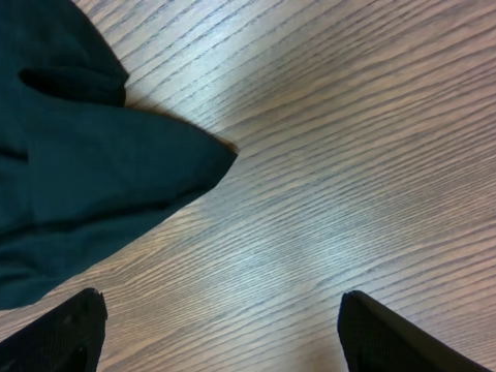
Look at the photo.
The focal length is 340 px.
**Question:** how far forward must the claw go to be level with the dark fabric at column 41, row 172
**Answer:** Around 19.0 centimeters.

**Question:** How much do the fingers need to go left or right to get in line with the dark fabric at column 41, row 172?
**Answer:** 15.4 centimeters to the left.

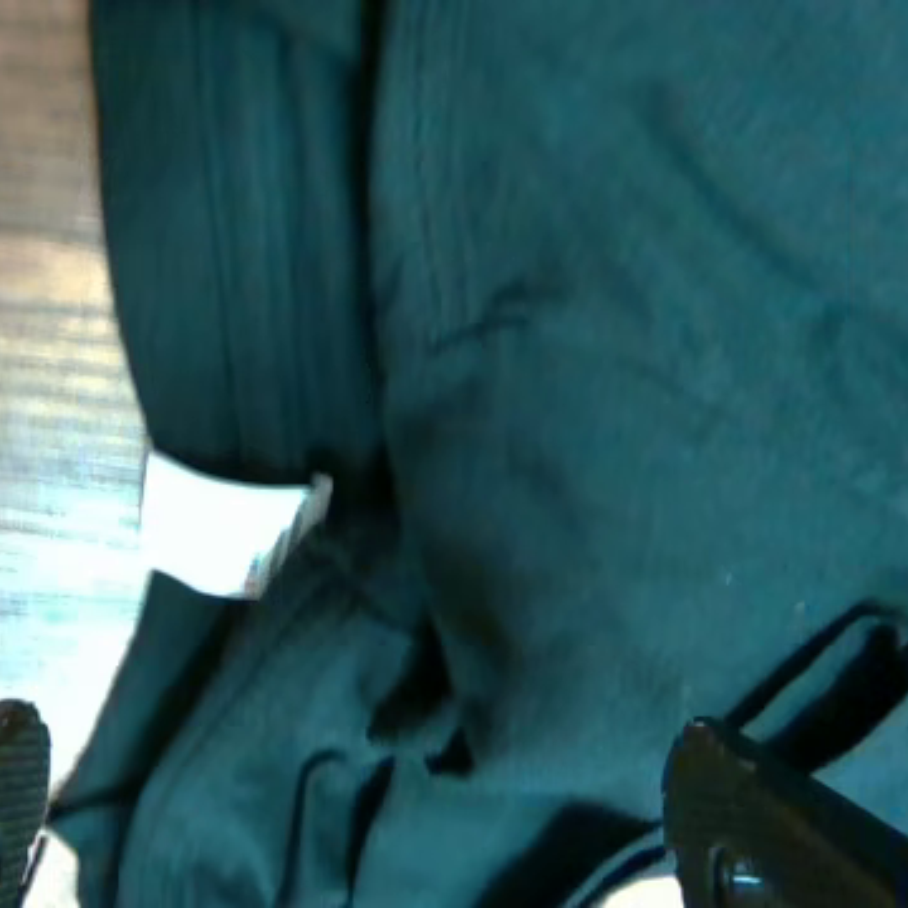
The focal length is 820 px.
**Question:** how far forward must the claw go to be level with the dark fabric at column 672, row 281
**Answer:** Around 7.0 centimeters.

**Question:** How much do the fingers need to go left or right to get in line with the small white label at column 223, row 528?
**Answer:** 2.6 centimeters to the left.

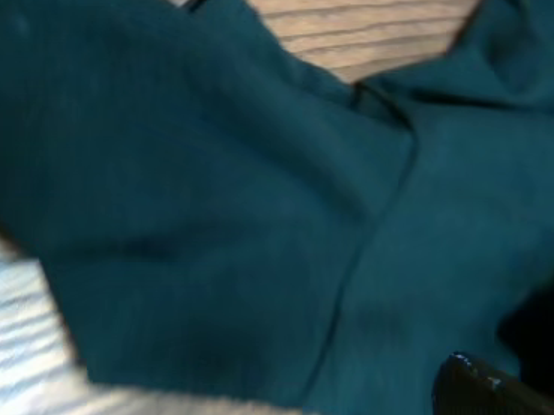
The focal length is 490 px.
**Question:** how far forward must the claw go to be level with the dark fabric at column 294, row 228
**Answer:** Around 7.9 centimeters.

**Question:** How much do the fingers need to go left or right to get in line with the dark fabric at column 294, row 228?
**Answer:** 3.1 centimeters to the right.

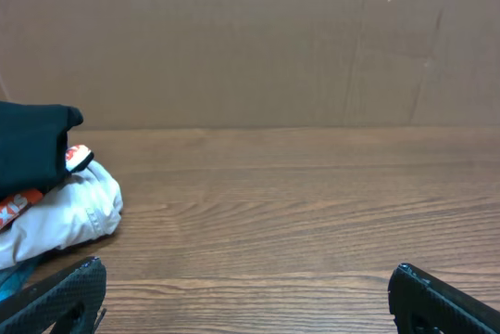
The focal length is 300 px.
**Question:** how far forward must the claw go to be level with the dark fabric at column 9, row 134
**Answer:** Around 16.1 centimeters.

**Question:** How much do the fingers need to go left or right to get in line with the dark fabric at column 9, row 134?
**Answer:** 19.8 centimeters to the left.

